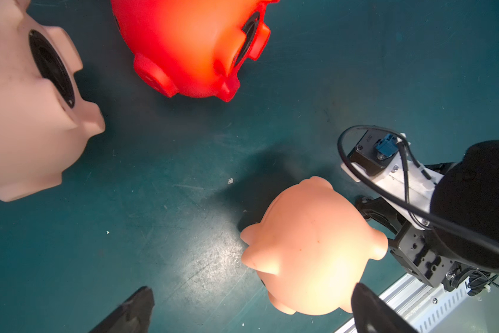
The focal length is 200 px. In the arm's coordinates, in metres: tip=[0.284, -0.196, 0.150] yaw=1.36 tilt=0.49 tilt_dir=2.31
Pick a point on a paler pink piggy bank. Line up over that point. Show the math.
Paler pink piggy bank: pixel (15, 112)
Spot straight below the gripper: (215, 205)
Error right in the image ≈ -0.108 m
Error up in the image ≈ 0.076 m
Image right, in the arm's axes = (cos(yaw), sin(yaw)) = (cos(1.36), sin(1.36)) = (0.209, 0.978)
Image up, in the arm's axes = (-sin(yaw), cos(yaw)) = (-0.978, 0.209)
Move = error right × image right + error up × image up = -0.108 × (0.209, 0.978) + 0.076 × (-0.978, 0.209) = (-0.097, -0.090) m
New position = tip + move = (0.284, -0.196) + (-0.097, -0.090) = (0.187, -0.286) m
Length of the move = √((-0.097)² + (-0.090)²) = 0.132 m
Already lined up (within 0.02 m)? 0.132 ≥ 0.02, so no
